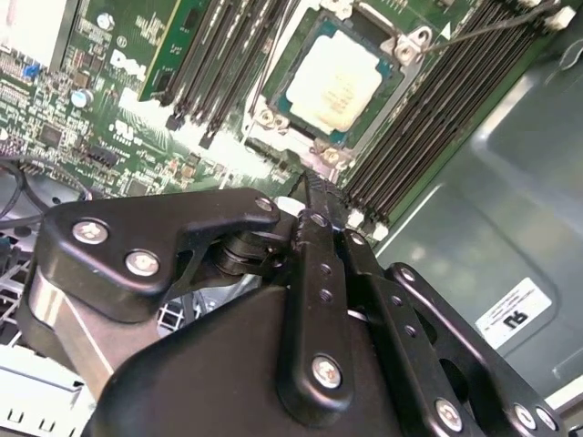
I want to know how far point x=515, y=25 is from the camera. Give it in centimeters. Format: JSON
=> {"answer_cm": 18.8}
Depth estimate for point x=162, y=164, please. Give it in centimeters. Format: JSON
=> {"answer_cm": 23.0}
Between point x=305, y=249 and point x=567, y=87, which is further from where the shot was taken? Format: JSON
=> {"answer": "point x=567, y=87"}
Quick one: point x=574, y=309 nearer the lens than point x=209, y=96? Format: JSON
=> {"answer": true}
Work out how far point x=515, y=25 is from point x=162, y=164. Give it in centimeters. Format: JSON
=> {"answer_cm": 21.5}
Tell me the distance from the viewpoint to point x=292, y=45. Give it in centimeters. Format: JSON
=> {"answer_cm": 19.6}
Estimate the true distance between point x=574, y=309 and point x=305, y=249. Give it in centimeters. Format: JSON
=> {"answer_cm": 10.5}
